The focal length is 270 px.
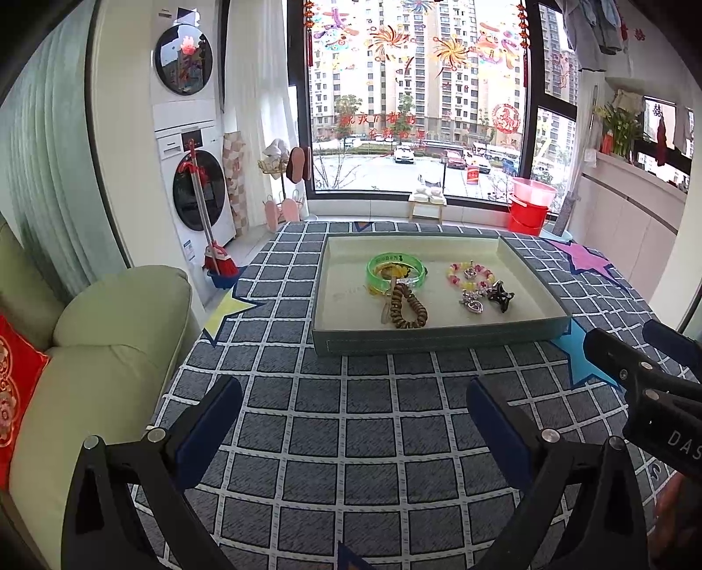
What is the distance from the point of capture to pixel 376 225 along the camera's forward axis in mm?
499

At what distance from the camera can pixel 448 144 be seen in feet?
5.613

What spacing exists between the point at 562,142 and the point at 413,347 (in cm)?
238.5

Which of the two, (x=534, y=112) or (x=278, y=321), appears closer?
(x=278, y=321)

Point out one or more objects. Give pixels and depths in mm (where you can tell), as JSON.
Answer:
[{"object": "pale green sofa", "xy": [100, 359]}, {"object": "pink-and-yellow bead bracelet", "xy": [469, 275]}, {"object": "brown coiled bracelet", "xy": [406, 308]}, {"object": "shallow grey-green tray", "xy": [438, 339], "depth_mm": 240}, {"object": "black hair clip", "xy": [501, 297], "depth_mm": 295}, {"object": "green bangle", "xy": [395, 268]}]

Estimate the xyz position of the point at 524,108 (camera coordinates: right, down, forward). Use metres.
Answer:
(1.302, -1.465, 1.369)

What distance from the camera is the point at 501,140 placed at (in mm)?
1592

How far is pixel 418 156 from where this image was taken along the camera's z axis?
1810mm

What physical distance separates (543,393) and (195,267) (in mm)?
1309

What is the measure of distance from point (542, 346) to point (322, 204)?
6.671ft

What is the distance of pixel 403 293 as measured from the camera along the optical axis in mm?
304

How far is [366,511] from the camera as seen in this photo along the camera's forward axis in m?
0.139

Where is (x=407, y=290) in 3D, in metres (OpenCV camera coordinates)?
(0.060, -0.011, 0.303)

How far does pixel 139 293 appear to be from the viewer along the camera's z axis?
0.447 meters

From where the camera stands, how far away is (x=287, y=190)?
1.791m

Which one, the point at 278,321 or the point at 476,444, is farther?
the point at 278,321

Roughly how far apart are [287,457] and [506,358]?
0.733ft

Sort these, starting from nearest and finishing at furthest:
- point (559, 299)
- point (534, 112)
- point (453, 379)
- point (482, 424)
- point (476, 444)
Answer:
point (482, 424), point (476, 444), point (453, 379), point (559, 299), point (534, 112)
